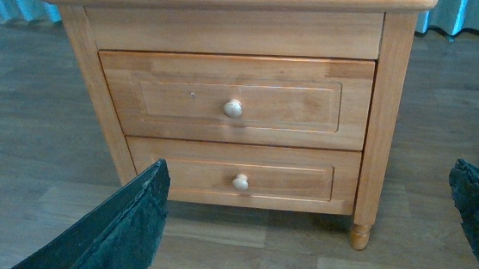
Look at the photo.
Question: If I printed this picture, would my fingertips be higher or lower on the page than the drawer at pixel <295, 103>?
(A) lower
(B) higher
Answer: (A) lower

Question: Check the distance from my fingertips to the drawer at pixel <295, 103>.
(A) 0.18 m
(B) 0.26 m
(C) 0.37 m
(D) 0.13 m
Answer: (C) 0.37 m

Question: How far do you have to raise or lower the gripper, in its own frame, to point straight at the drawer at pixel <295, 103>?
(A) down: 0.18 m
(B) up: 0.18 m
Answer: (A) down: 0.18 m

